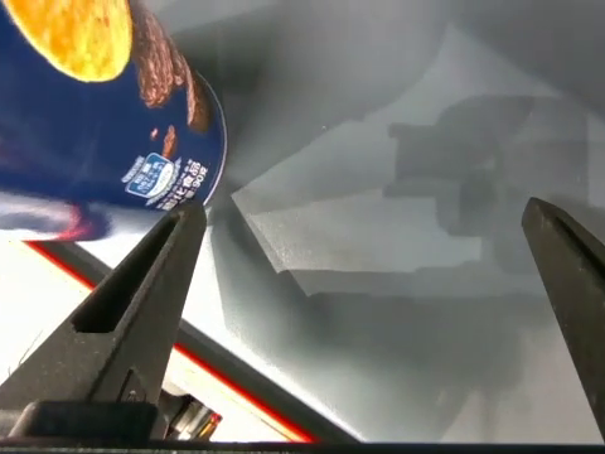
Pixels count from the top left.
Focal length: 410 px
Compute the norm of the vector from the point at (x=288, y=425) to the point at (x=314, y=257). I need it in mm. About 58 millimeters.
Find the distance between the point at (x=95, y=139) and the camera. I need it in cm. The camera is 8.1 centimeters from the point at (x=95, y=139).
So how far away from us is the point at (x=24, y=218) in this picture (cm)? I'd estimate 8.7 centimeters.
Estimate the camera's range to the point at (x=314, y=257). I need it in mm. It's roughly 138 millimeters from the lens.
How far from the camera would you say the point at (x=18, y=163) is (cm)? It's about 7.1 centimeters away.
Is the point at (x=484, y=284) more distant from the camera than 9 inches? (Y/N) N
